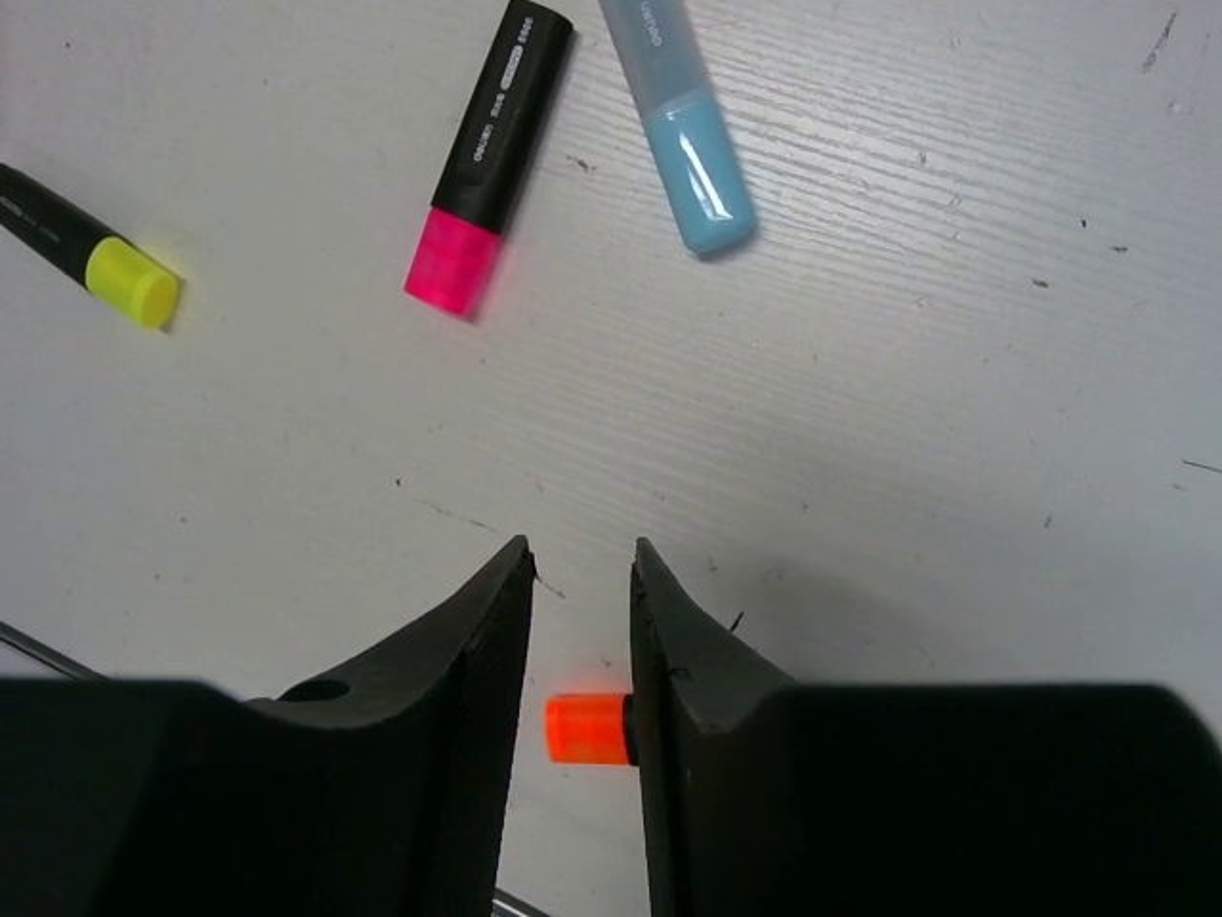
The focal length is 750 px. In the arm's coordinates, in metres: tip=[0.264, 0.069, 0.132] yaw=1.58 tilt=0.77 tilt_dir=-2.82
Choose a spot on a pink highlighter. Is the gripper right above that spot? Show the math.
Pink highlighter: at (485, 172)
Going straight down, the gripper lands at: (694, 465)
Error right in the picture ≈ -0.070 m
Error up in the picture ≈ 0.099 m
Picture right, in the arm's axes = (cos(yaw), sin(yaw)) = (cos(1.58), sin(1.58)) = (-0.009, 1.000)
Picture up, in the arm's axes = (-sin(yaw), cos(yaw)) = (-1.000, -0.009)
Move = error right · picture right + error up · picture up = -0.070 · (-0.009, 1.000) + 0.099 · (-1.000, -0.009) = (-0.098, -0.071) m
New position = tip + move = (0.264, 0.069) + (-0.098, -0.071) = (0.166, -0.002) m
Distance to move = √((-0.098)² + (-0.071)²) = 0.121 m
Lined up (within 0.02 m)? 0.121 ≥ 0.02, so no
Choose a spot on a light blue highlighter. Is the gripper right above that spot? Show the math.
Light blue highlighter: at (659, 42)
Going straight down, the gripper lands at: (694, 465)
Error right in the picture ≈ -0.010 m
Error up in the picture ≈ 0.133 m
Picture right, in the arm's axes = (cos(yaw), sin(yaw)) = (cos(1.58), sin(1.58)) = (-0.009, 1.000)
Picture up, in the arm's axes = (-sin(yaw), cos(yaw)) = (-1.000, -0.009)
Move = error right · picture right + error up · picture up = -0.010 · (-0.009, 1.000) + 0.133 · (-1.000, -0.009) = (-0.133, -0.011) m
New position = tip + move = (0.264, 0.069) + (-0.133, -0.011) = (0.131, 0.058) m
Distance to move = √((-0.133)² + (-0.011)²) = 0.133 m
Lined up (within 0.02 m)? 0.133 ≥ 0.02, so no
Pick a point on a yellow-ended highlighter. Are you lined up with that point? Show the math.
Yellow-ended highlighter: at (86, 249)
Going straight down, the gripper lands at: (694, 465)
Error right in the picture ≈ -0.252 m
Error up in the picture ≈ 0.080 m
Picture right, in the arm's axes = (cos(yaw), sin(yaw)) = (cos(1.58), sin(1.58)) = (-0.009, 1.000)
Picture up, in the arm's axes = (-sin(yaw), cos(yaw)) = (-1.000, -0.009)
Move = error right · picture right + error up · picture up = -0.252 · (-0.009, 1.000) + 0.080 · (-1.000, -0.009) = (-0.078, -0.253) m
New position = tip + move = (0.264, 0.069) + (-0.078, -0.253) = (0.186, -0.184) m
Distance to move = √((-0.078)² + (-0.253)²) = 0.265 m
Lined up (within 0.02 m)? 0.265 ≥ 0.02, so no
